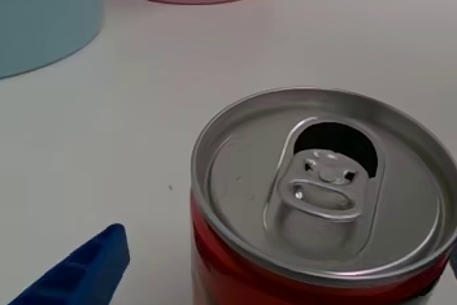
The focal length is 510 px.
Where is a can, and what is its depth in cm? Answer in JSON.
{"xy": [313, 248], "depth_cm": 8.4}
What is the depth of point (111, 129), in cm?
25.9
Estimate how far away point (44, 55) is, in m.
0.294
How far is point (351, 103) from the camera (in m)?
0.118
